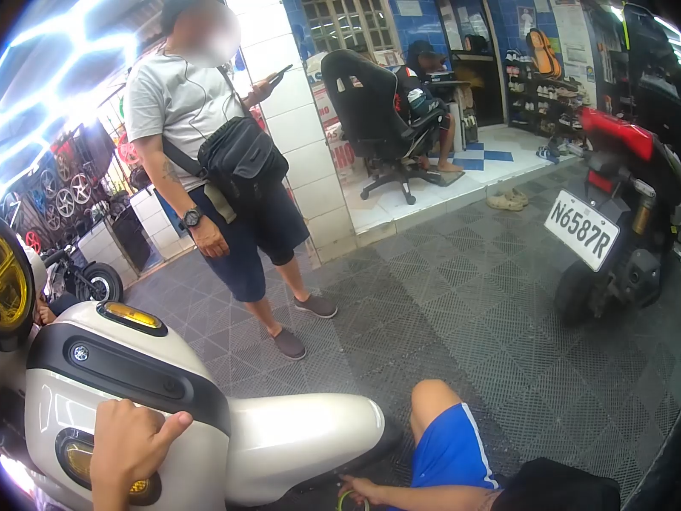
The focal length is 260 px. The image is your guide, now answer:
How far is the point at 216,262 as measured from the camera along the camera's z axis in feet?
2.637

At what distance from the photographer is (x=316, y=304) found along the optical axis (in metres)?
1.250

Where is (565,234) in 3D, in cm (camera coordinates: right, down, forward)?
(61.0, -6.2, 51.7)

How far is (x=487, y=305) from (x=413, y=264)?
47.4 cm

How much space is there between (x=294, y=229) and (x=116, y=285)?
2391 mm

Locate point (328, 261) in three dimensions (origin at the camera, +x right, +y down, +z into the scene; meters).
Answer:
(-0.076, 0.037, 1.611)

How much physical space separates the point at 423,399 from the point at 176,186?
2.738 ft

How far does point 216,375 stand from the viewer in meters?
1.148

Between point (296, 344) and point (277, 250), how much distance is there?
1.482 feet

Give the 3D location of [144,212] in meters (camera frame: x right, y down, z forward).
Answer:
(-2.020, -0.457, 2.114)

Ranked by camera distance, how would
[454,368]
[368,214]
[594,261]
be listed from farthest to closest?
[368,214]
[454,368]
[594,261]

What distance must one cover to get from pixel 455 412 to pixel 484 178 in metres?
1.836

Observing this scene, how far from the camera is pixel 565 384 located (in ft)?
2.043

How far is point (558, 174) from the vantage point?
5.759 feet

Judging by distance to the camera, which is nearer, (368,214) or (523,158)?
(368,214)

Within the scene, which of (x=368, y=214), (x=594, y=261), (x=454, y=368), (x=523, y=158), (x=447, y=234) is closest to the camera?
(x=594, y=261)

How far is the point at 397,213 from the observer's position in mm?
1649

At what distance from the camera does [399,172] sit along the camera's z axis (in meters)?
1.757

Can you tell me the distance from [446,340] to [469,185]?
129.8cm

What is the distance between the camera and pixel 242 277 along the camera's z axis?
0.809 metres

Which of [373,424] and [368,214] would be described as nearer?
[373,424]

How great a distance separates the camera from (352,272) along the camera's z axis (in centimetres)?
145.2

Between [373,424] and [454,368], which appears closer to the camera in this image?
[373,424]
